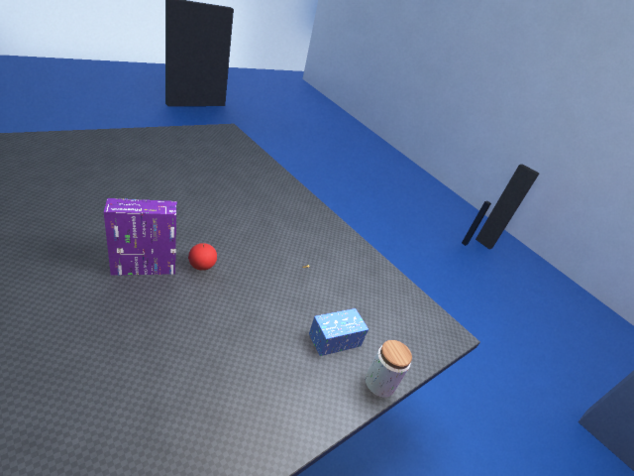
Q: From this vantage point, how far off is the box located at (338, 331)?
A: Roughly 94.7 cm.
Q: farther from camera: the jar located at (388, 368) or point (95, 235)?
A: Point (95, 235) is further away.
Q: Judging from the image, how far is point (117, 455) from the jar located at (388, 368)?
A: About 54.7 cm, straight-line.
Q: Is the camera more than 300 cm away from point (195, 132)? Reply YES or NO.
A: NO
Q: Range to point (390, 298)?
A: The depth is 119.2 cm.
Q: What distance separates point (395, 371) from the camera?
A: Close to 84.6 cm.
